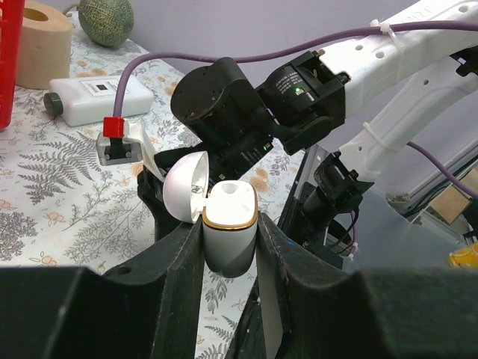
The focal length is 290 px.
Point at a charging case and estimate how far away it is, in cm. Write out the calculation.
Pixel: (229, 209)
Edges: (180, 158), (252, 257)
Size in pixels = sqrt((252 - 180)^2 + (257 - 158)^2) = 122 px
True size: about 5.1 cm
Depth = focal length * true size / size in pixels = 290 * 5.1 / 122 = 12.1 cm
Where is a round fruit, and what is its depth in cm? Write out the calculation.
Pixel: (107, 20)
Edges: (80, 23), (133, 23)
Size in pixels = 133 - 80 = 53 px
True size: about 11.2 cm
Depth = focal length * true size / size in pixels = 290 * 11.2 / 53 = 61.3 cm
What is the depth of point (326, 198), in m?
0.52
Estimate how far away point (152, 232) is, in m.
0.41
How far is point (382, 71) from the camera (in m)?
0.29
